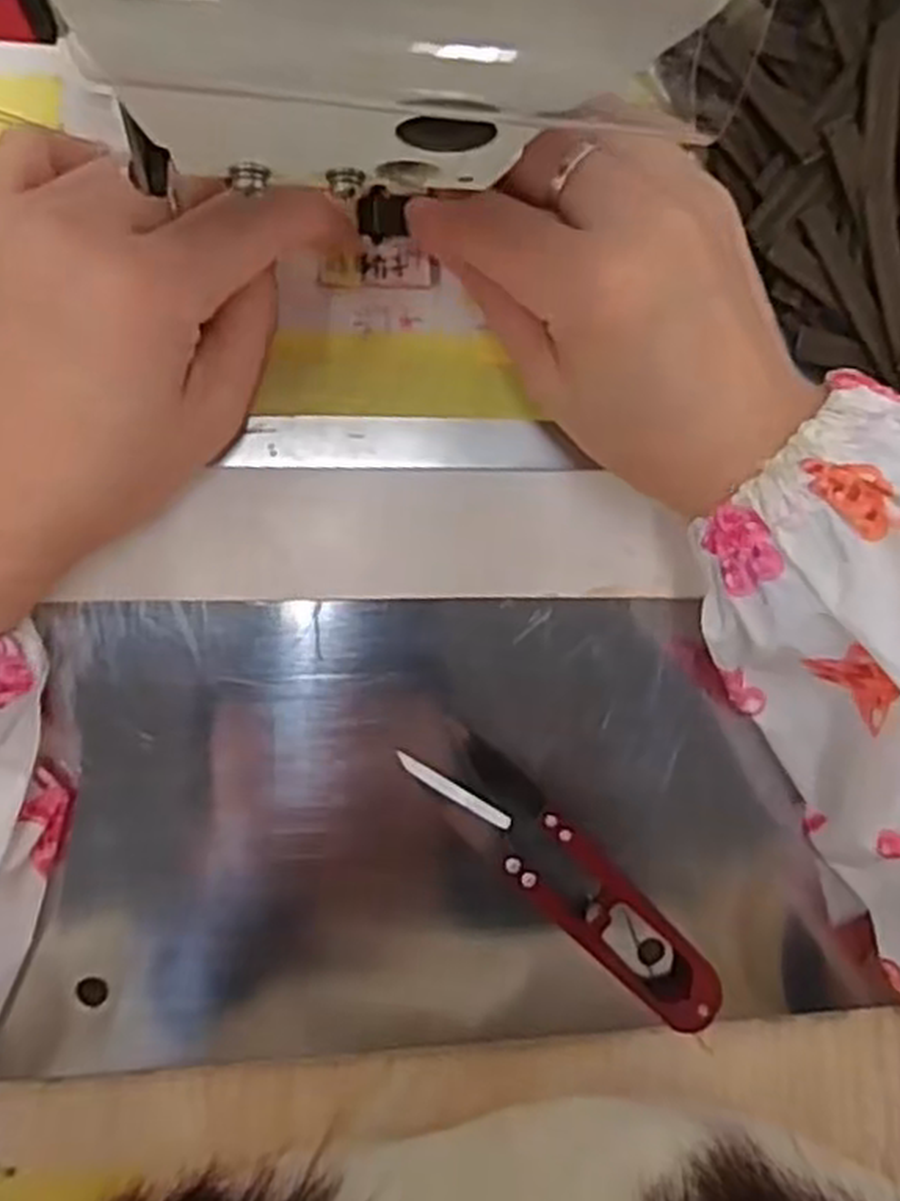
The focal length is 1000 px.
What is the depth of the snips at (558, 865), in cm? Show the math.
Opposite edges: (408, 752), (691, 1033)
Real size ≈ 11.6 cm
Size in the image = sqrt((691 - 408)^2 + (1033 - 752)^2) = 399 px
Distance = focal length * real size / size in the image = 1000 * 11.6 / 399 = 29.1 cm
